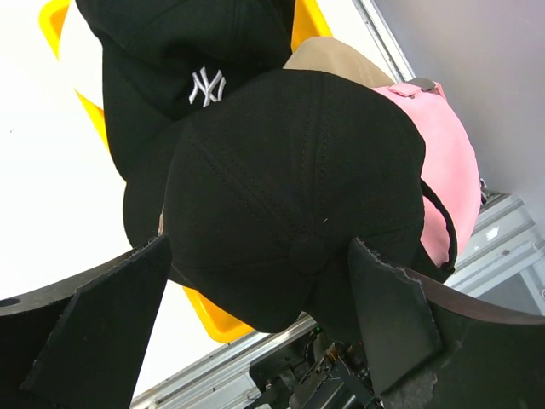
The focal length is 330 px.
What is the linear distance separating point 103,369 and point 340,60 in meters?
0.27

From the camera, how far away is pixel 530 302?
1.380ft

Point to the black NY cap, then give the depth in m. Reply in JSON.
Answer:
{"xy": [170, 51], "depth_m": 0.242}

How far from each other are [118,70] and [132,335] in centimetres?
25.9

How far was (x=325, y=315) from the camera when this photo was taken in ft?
0.52

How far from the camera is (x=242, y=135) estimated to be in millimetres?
143

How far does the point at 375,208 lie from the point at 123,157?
25.6 cm

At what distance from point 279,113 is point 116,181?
0.30 metres

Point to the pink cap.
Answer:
(443,162)

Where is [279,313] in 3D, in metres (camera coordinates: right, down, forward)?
(0.003, 0.049, 0.157)

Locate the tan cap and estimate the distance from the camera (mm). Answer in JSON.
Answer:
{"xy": [328, 58], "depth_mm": 272}

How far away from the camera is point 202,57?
257 millimetres

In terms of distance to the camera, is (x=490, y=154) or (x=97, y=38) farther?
(x=490, y=154)

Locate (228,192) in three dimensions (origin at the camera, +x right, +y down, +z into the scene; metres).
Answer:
(-0.019, -0.007, 0.142)

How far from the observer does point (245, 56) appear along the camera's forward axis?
0.26 meters

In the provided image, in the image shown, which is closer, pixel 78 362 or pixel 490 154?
pixel 78 362

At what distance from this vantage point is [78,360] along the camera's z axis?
3.18 inches

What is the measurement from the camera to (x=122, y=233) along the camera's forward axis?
1.283 feet

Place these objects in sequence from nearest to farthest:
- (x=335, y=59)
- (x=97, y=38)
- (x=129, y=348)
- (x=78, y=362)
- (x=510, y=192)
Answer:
(x=78, y=362) < (x=129, y=348) < (x=335, y=59) < (x=97, y=38) < (x=510, y=192)

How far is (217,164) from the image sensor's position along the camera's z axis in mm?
141
